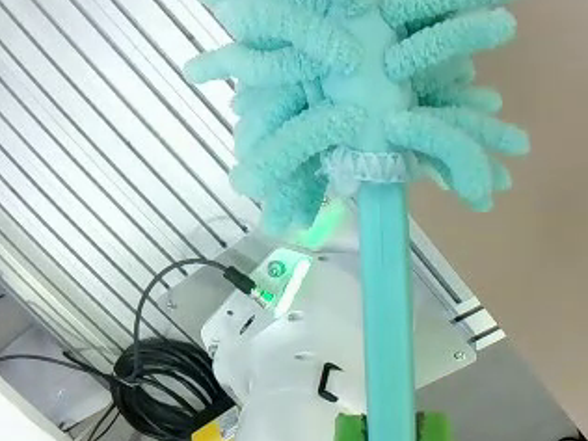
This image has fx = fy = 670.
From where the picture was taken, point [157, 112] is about 0.587 m away.
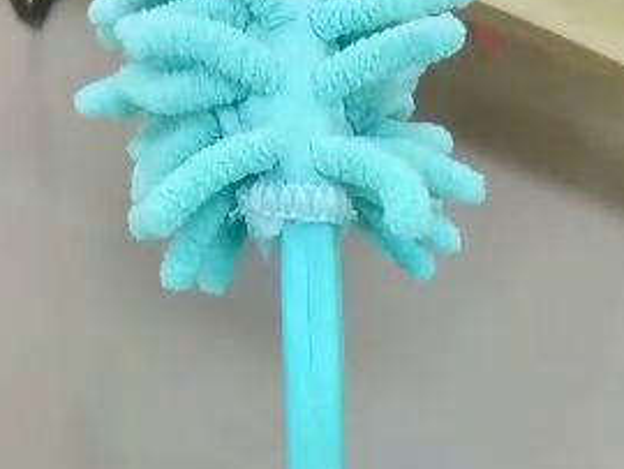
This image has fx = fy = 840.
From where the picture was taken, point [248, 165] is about 0.121 m away.
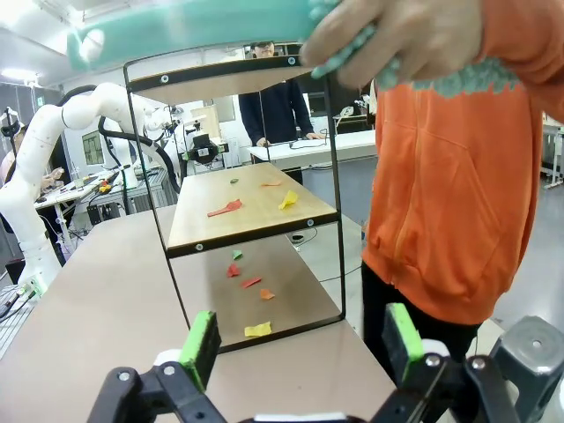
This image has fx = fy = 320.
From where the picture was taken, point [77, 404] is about 0.298 m away.
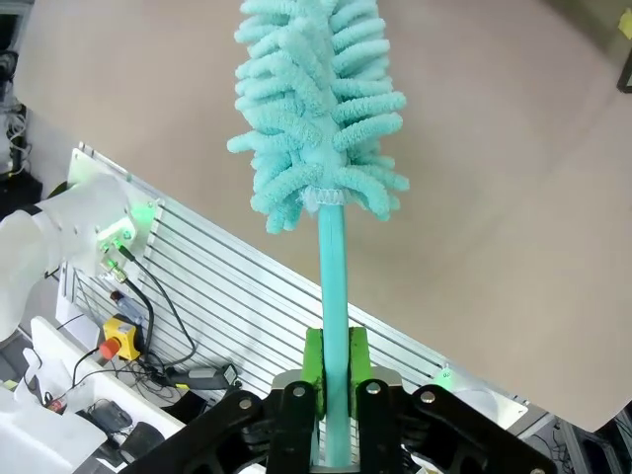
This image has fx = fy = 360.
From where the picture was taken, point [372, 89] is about 0.111 m away.
